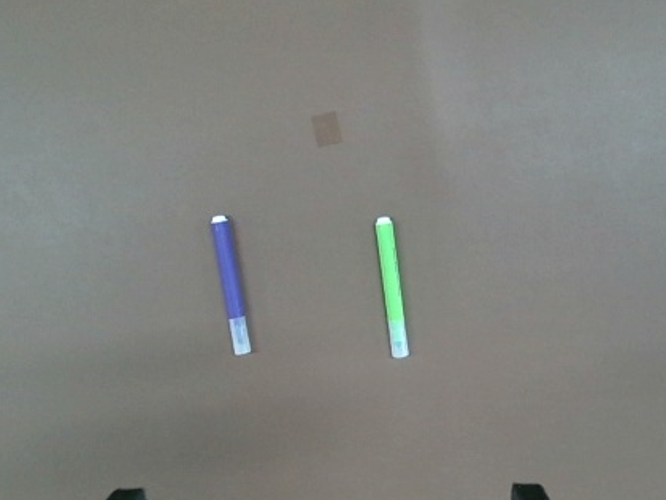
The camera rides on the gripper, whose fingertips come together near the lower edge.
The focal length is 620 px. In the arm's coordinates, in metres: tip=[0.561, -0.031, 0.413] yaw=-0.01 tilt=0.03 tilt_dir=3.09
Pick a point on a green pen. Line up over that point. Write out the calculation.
Green pen: at (394, 286)
Spot straight below the gripper: (375, 292)
Gap right in the image ≈ 0.018 m
Gap up in the image ≈ 0.006 m
Image right, in the arm's axes = (cos(yaw), sin(yaw)) = (cos(-0.01), sin(-0.01)) = (1.000, -0.010)
Image up, in the arm's axes = (-sin(yaw), cos(yaw)) = (0.010, 1.000)
Move = gap right × image right + gap up × image up = 0.018 × (1.000, -0.010) + 0.006 × (0.010, 1.000) = (0.018, 0.006) m
New position = tip + move = (0.561, -0.031) + (0.018, 0.006) = (0.579, -0.025) m
Distance to move = √(0.018² + 0.006²) = 0.019 m
Lined up already (within 0.02 m)? 0.019 < 0.02, so yes
